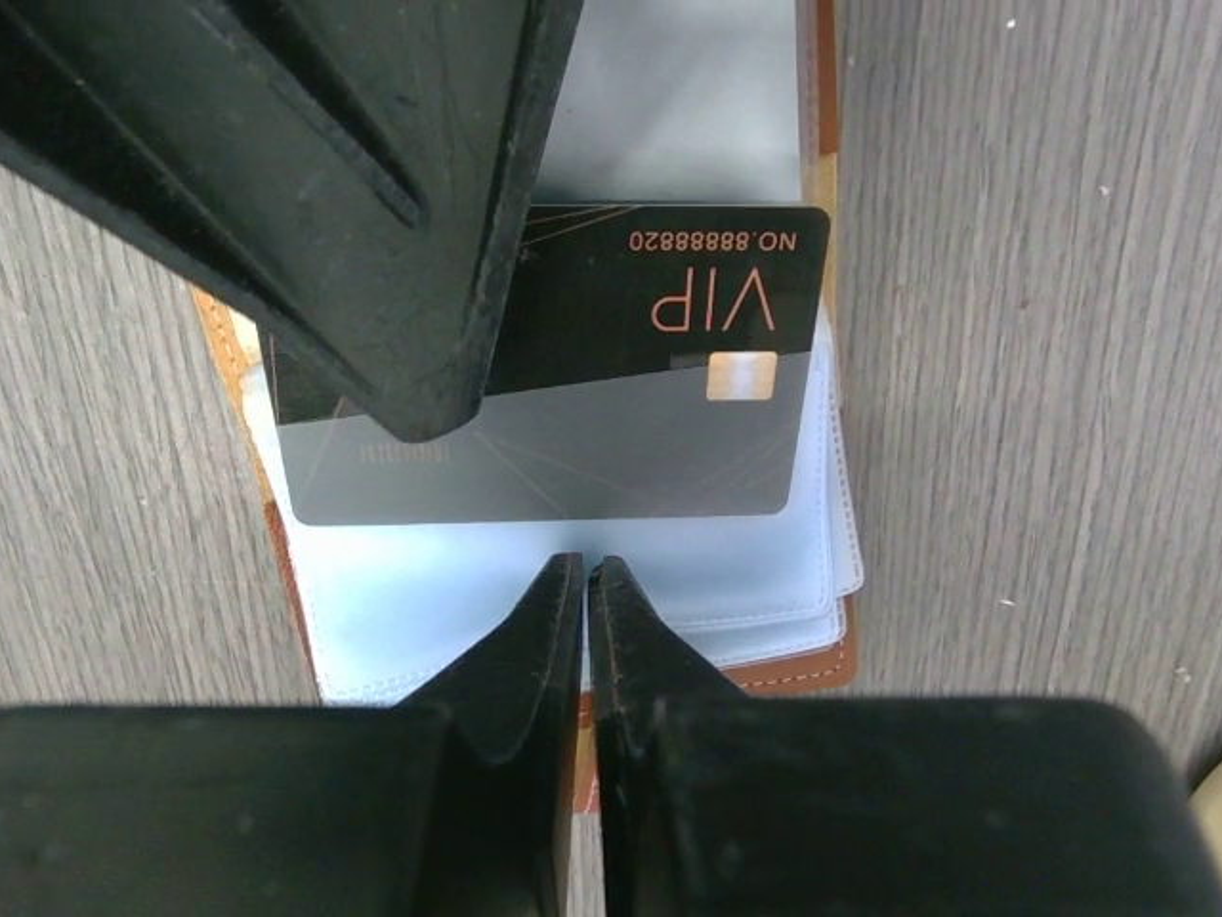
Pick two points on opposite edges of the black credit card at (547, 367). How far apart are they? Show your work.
Actual size ~ 5.1 cm
Endpoints: (544, 207), (551, 518)
Size in pixels = sqrt((551 - 544)**2 + (518 - 207)**2) = 311 px
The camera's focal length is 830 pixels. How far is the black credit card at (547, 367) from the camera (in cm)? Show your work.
Depth = focal length * actual size / size in pixels = 830 * 5.1 / 311 = 13.6 cm
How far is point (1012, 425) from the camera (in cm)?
15.4
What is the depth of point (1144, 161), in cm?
13.9
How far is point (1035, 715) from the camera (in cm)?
3.4
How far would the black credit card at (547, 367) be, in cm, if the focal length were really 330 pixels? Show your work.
Depth = focal length * actual size / size in pixels = 330 * 5.1 / 311 = 5.4 cm
